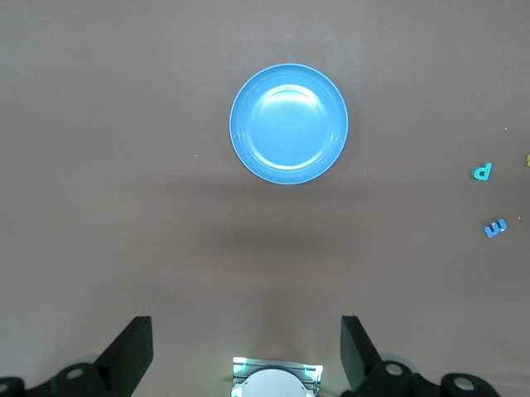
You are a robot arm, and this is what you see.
In this image, the blue plate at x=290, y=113 sits on the gripper's right.
Measured from the camera, the blue plate is 54.6 centimetres away.
For the arm to point straight at the blue plate, its up/down shift in the gripper's own frame is 17.9 centimetres up.
